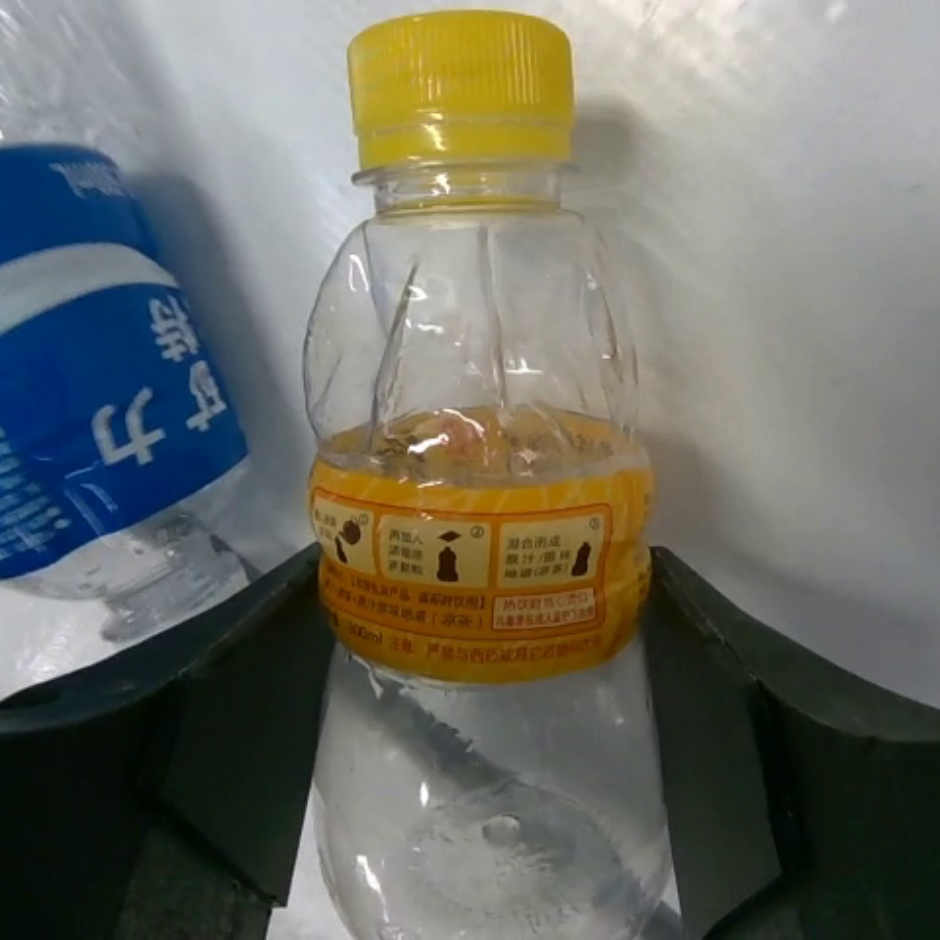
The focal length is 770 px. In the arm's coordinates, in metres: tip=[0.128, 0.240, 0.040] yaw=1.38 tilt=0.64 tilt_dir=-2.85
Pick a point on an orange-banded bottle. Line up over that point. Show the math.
Orange-banded bottle: pixel (492, 807)
Where the gripper would land: (529, 521)
Gap right in the image ≈ 0.015 m (measured in the arm's xy plane; from this camera angle, the point appears left of the landing spot)
Gap up in the image ≈ -0.021 m
Image right, in the arm's axes = (cos(yaw), sin(yaw)) = (cos(1.38), sin(1.38)) = (0.190, 0.982)
Image up, in the arm's axes = (-sin(yaw), cos(yaw)) = (-0.982, 0.190)
Move = gap right × image right + gap up × image up = 0.015 × (0.190, 0.982) + (-0.021) × (-0.982, 0.190) = (0.023, 0.011) m
Target = tip + move = (0.128, 0.240) + (0.023, 0.011) = (0.151, 0.251) m
Distance to move = √(0.023² + 0.011²) = 0.025 m
Lined up already (within 0.02 m)? 0.025 ≥ 0.02, so no
